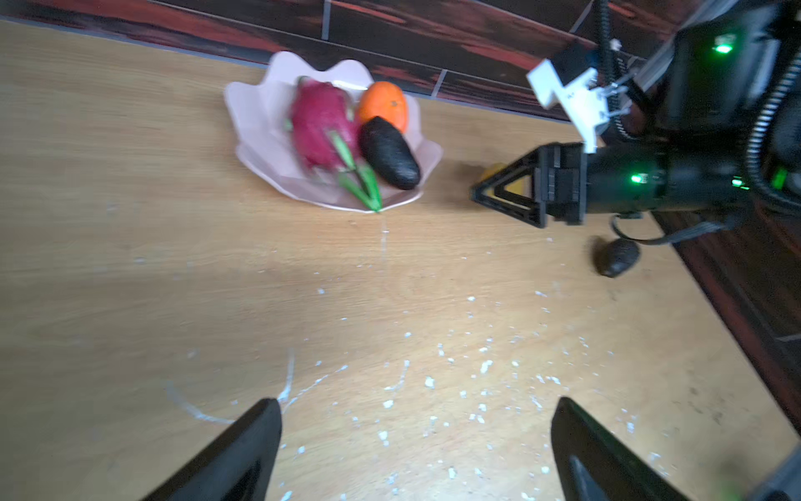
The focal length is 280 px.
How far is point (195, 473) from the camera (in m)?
0.06
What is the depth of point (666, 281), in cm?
55.3
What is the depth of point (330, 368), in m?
0.28
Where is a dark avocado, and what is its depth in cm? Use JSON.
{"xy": [388, 155], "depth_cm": 30.5}
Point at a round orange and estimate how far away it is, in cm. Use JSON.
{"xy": [382, 101], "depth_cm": 33.4}
